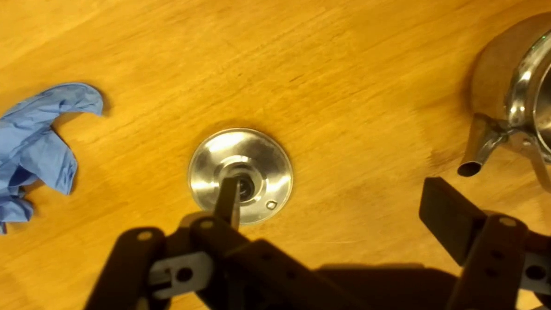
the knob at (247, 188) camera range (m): 0.298
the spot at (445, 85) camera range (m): 0.299
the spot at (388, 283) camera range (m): 0.090
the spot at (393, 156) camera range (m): 0.319
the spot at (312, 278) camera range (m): 0.082
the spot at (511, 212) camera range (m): 0.343
